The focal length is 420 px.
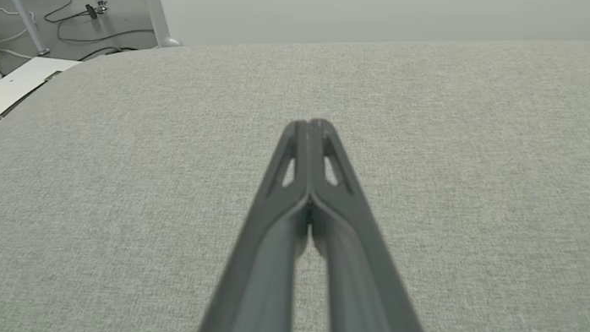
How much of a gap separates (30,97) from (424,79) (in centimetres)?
42.2

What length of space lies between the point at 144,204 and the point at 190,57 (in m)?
0.226

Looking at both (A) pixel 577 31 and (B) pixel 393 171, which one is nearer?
(B) pixel 393 171

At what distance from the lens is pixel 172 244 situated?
0.265 meters

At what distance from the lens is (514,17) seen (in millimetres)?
621

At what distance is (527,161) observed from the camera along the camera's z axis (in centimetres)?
28.7

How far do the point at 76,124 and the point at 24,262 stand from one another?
147 mm

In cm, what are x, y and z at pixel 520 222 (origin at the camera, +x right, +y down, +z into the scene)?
(13.5, 3.3, 25.3)

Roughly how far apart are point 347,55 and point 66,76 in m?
0.326

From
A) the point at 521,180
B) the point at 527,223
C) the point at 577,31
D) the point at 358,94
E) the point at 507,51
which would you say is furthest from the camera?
the point at 577,31

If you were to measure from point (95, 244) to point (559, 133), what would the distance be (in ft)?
1.099

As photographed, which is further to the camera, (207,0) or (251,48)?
(207,0)

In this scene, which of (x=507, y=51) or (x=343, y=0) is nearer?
(x=507, y=51)

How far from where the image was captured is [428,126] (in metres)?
0.320

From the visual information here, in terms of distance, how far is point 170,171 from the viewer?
31.0cm

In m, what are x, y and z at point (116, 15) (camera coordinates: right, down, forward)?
(-0.661, -0.556, 1.456)

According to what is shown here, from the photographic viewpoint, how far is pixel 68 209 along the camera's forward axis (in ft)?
0.969

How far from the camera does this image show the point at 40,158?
0.341 metres

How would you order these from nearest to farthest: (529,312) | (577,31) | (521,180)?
(529,312)
(521,180)
(577,31)

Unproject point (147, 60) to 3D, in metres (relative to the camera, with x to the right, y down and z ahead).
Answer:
(-0.170, -0.122, 0.463)

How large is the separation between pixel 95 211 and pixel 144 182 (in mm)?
37

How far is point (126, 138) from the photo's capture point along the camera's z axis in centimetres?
34.5

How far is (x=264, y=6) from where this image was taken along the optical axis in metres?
0.672
